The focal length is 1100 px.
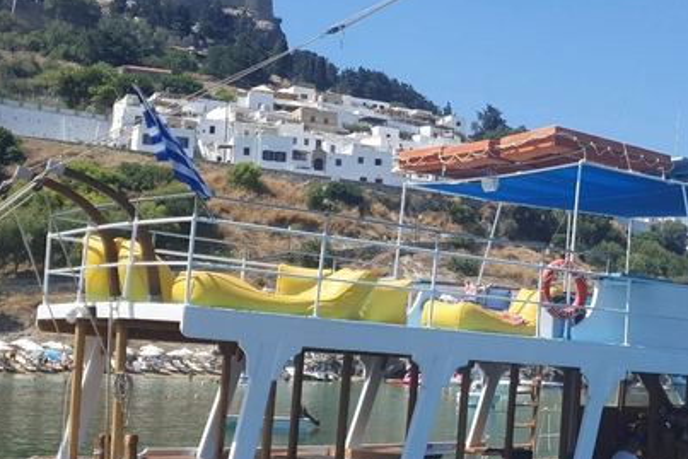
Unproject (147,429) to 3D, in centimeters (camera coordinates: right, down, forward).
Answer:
(-503, 516, 2922)

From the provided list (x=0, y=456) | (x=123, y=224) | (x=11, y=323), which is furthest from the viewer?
(x=11, y=323)

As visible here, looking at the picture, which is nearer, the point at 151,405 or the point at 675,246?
the point at 151,405

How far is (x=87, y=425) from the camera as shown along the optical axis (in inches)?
458

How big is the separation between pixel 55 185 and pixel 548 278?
5.73 m

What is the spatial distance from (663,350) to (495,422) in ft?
59.5

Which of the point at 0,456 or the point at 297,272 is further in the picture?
the point at 0,456

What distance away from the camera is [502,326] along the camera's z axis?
37.1ft

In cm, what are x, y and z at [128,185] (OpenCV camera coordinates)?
(-1416, -296, 7475)

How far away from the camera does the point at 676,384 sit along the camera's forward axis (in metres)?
12.9

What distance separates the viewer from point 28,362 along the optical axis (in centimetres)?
5022

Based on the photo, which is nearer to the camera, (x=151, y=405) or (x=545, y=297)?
(x=545, y=297)

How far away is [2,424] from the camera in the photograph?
29281 millimetres

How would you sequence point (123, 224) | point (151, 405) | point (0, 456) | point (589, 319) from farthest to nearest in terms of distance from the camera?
point (151, 405)
point (0, 456)
point (589, 319)
point (123, 224)

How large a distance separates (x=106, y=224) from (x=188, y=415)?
78.9 feet

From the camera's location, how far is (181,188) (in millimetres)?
69500

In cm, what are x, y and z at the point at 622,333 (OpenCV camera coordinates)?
(312, 117, 1215)

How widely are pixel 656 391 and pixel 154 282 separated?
238 inches

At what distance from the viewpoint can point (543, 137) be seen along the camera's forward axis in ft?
39.9

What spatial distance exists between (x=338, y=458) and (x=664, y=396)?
4.46 meters

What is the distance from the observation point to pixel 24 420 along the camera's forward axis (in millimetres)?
30438

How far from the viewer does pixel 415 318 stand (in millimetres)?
12071

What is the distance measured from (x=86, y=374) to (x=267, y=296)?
2.83 m
